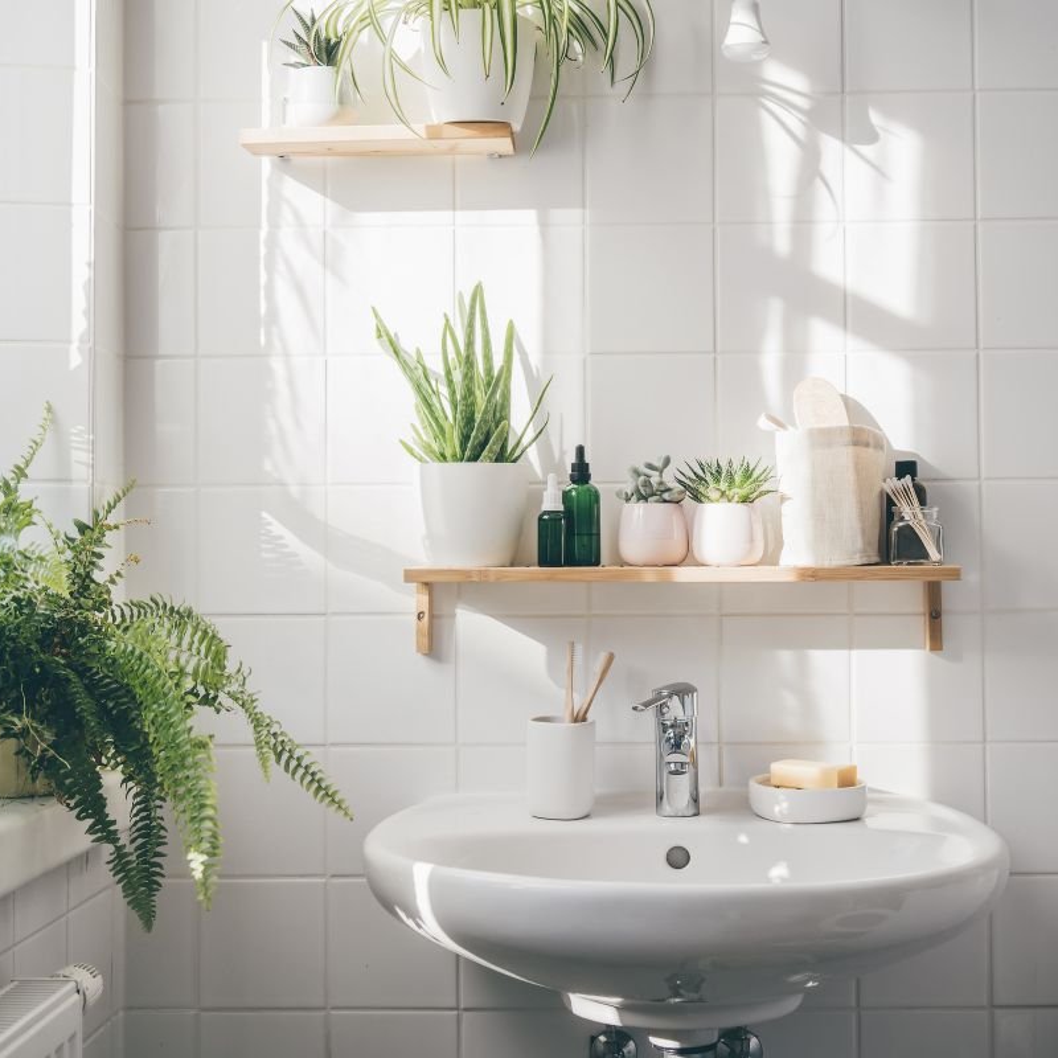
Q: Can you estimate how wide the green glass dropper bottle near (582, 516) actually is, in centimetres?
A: Around 3 cm
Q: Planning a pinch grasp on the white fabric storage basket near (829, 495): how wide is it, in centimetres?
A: Around 10 cm
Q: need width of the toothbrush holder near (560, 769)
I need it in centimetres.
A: Around 7 cm
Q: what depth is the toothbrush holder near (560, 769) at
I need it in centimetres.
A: Around 154 cm
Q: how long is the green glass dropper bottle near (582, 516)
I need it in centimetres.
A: Around 13 cm
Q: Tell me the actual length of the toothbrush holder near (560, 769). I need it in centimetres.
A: Around 10 cm
